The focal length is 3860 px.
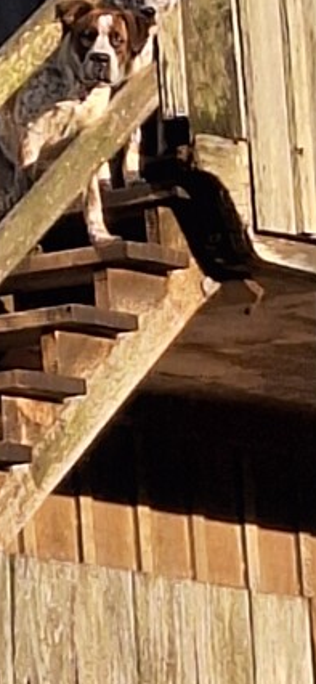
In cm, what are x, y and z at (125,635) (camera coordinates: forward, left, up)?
(886, 7, -67)

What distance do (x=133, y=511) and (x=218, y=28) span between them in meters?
2.96

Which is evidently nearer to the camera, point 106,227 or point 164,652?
point 164,652

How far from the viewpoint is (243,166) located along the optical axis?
1077cm

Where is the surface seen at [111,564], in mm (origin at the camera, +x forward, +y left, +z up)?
(13184, 159, -758)

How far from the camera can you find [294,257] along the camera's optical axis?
1096cm

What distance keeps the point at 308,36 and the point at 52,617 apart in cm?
312

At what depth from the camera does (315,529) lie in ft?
47.6

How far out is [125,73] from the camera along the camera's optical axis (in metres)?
10.8

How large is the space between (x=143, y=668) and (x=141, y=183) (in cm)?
226

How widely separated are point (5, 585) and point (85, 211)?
8.29ft

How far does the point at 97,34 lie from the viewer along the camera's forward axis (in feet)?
35.1

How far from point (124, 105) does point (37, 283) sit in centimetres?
56

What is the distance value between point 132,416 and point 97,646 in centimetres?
478

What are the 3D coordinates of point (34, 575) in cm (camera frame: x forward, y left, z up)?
(855, 27, -52)

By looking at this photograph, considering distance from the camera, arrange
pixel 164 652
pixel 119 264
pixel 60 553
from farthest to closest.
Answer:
pixel 60 553 > pixel 119 264 > pixel 164 652

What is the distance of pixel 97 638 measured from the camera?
875 centimetres

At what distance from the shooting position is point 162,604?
8994 mm

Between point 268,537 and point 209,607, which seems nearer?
point 209,607

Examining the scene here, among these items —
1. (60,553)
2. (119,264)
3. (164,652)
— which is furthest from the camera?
(60,553)

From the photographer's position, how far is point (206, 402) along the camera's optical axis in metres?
13.7

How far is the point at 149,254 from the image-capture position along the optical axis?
10624 mm

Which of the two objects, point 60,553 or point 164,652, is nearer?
point 164,652
